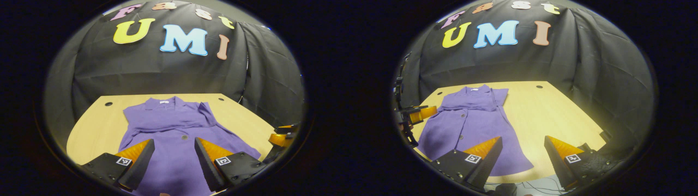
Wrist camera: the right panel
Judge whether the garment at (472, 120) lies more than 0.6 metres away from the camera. nope
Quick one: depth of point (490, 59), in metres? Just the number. 0.584
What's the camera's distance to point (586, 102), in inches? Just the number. 25.2
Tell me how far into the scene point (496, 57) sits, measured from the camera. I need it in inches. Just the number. 23.3
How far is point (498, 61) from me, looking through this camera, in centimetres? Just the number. 61.2
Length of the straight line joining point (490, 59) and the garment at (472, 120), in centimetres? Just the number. 54.6
